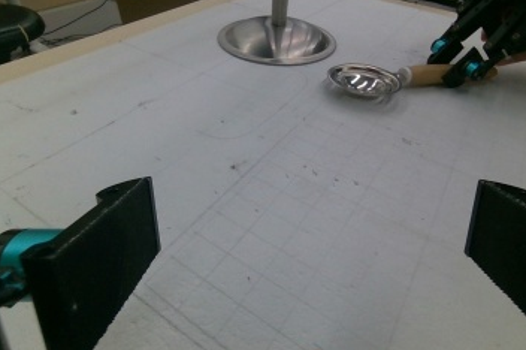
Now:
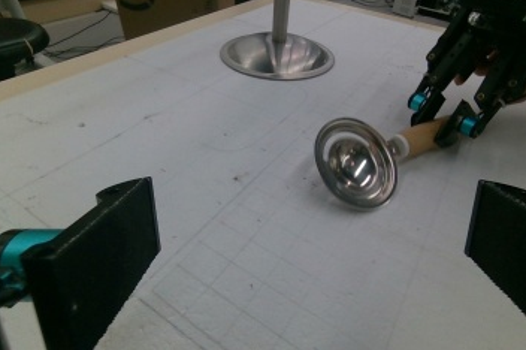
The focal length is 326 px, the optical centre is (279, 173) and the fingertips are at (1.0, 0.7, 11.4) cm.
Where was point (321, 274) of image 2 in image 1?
[321, 266]
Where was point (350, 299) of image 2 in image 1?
[351, 292]
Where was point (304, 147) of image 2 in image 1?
[304, 134]
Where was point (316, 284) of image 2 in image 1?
[316, 277]
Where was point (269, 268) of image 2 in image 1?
[267, 260]
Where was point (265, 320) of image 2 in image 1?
[262, 315]
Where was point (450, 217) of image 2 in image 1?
[456, 207]
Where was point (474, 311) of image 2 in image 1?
[481, 305]
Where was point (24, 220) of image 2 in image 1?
[13, 211]
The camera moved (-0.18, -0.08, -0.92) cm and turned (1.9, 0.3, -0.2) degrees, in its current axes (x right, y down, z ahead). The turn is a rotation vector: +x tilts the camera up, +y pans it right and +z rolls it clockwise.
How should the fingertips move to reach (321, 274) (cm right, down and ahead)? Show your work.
Same point in image 1: (321, 266)
Lens distortion: small
With the camera's turn undone = (321, 266) rotated by (-1.9, -0.3, 0.2) degrees = (319, 278)
Shift in y = 278 − 274 = 4 px, too small to triangulate
Depth by eye ≈ 19.0 cm
Right of the camera = (x − centre x) × depth ÷ focal length = (321 − 279) × 19.0 ÷ 326 = 2.4 cm
Down from the camera = (y − centre y) × depth ÷ focal length = (274 − 173) × 19.0 ÷ 326 = 5.9 cm
From the fingertips = (right, down, depth) − fingertips = (2.4, 5.9, 19.0) − (1.0, 0.7, 11.4) = (1.4, 5.2, 7.6) cm
Between the fingers? no
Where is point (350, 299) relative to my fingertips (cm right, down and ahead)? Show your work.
Same point in image 1: (351, 292)
Lens distortion: small
With the camera's turn undone = (351, 292) rotated by (-1.9, -0.3, 0.2) degrees = (350, 305)
Shift in y = 305 − 299 = 6 px, too small to triangulate
Depth by eye ≈ 17.9 cm
Right of the camera = (x − centre x) × depth ÷ focal length = (350 − 279) × 17.9 ÷ 326 = 3.9 cm
Down from the camera = (y − centre y) × depth ÷ focal length = (299 − 173) × 17.9 ÷ 326 = 6.9 cm
From the fingertips = (right, down, depth) − fingertips = (3.9, 6.9, 17.9) − (1.0, 0.7, 11.4) = (2.9, 6.2, 6.5) cm
Between the fingers? no
